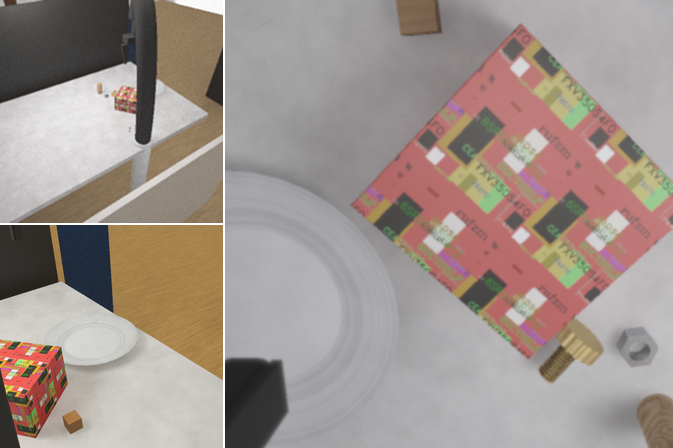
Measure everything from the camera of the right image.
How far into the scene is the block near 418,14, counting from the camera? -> About 0.339 m.
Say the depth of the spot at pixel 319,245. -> About 0.407 m.
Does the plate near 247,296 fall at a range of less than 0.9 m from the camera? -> Yes.
